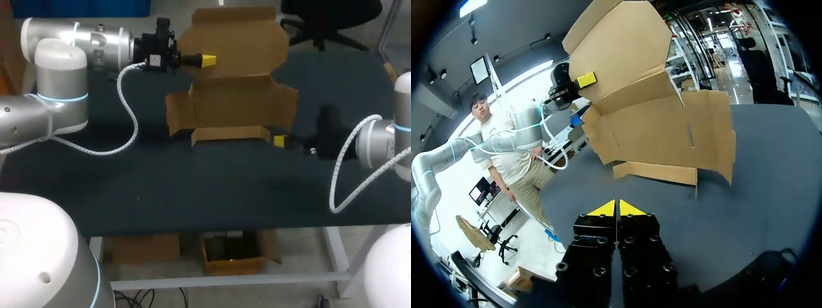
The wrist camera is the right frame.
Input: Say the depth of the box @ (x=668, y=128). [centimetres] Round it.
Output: 21 centimeters
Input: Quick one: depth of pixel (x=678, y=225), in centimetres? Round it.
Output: 19 centimeters
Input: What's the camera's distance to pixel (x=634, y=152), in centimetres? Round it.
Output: 31 centimeters
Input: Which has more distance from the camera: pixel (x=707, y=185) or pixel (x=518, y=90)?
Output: pixel (x=518, y=90)
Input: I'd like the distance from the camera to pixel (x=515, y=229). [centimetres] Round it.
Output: 193 centimeters
